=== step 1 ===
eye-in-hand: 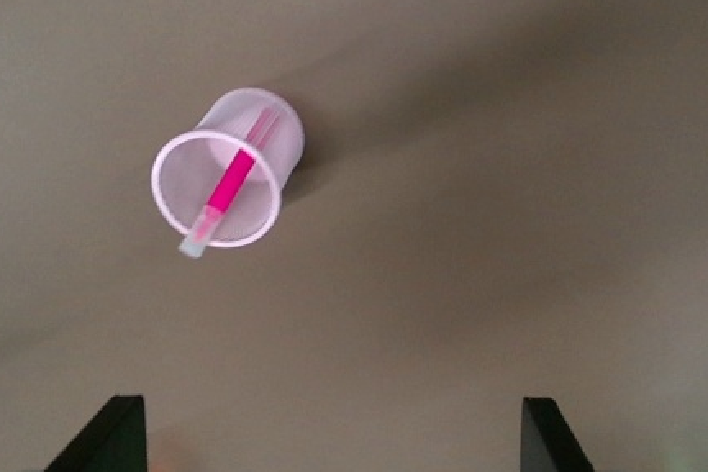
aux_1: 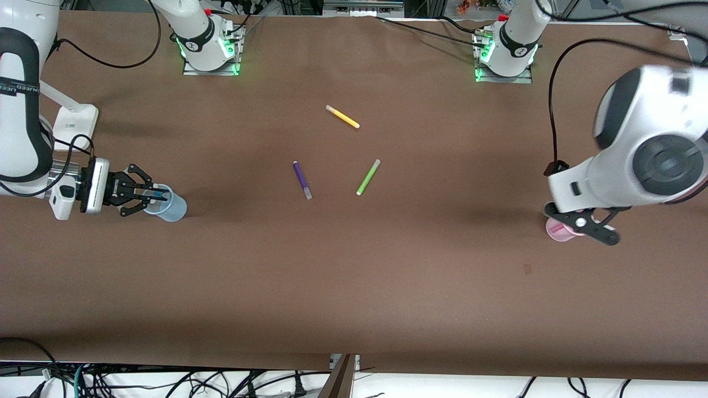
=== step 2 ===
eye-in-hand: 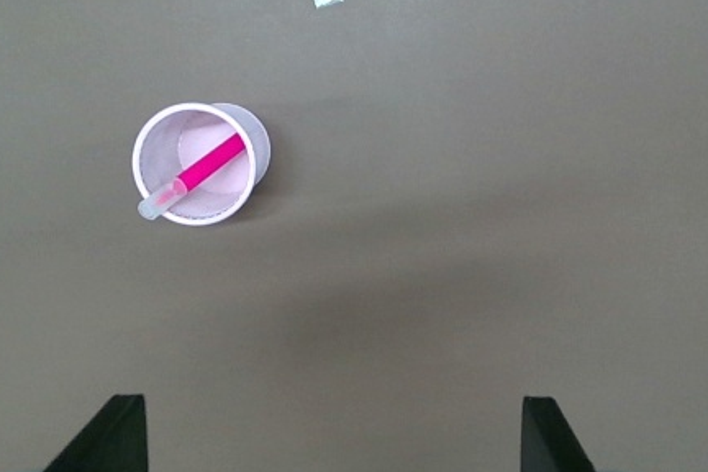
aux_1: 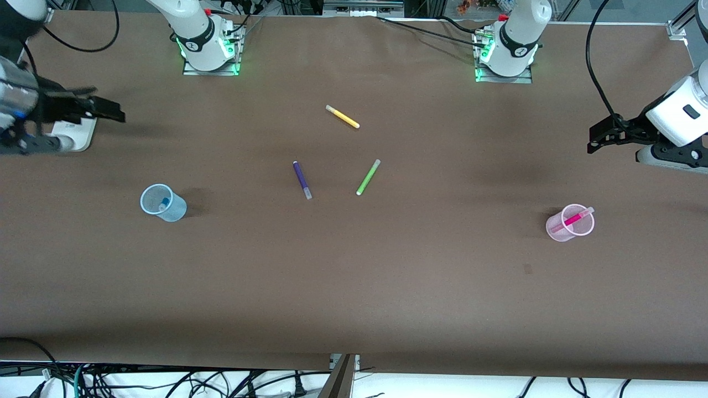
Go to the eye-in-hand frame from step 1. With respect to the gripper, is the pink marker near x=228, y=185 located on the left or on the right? left
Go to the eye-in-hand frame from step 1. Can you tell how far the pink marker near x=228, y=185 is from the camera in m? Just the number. 0.452
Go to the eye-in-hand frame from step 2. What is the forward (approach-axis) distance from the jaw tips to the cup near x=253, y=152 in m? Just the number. 0.312
